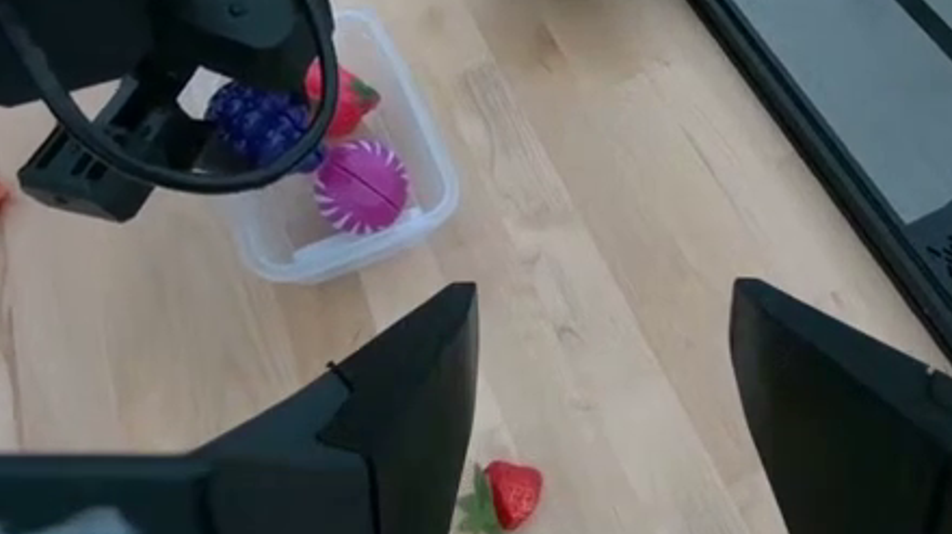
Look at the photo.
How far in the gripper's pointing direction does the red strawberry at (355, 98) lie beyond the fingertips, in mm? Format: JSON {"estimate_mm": 332}
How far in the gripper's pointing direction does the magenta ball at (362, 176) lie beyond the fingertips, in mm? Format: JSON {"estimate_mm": 278}
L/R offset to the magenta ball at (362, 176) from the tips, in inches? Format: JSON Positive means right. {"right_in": -4.3}
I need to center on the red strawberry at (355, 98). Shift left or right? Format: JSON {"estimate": "left"}
